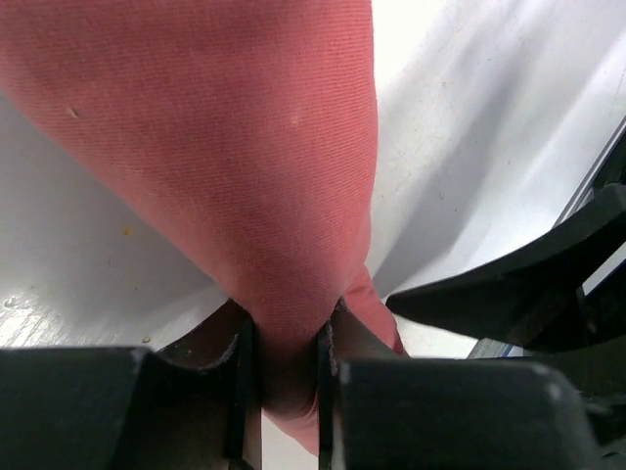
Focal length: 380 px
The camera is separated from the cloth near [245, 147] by 8.4 centimetres.
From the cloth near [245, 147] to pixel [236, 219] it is 1.7 centimetres.
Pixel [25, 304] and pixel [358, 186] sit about 10.2 centimetres from each other.
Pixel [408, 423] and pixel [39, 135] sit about 11.2 centimetres from each other.
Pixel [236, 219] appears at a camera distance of 9.0 centimetres.
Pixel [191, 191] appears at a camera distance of 8.6 centimetres.
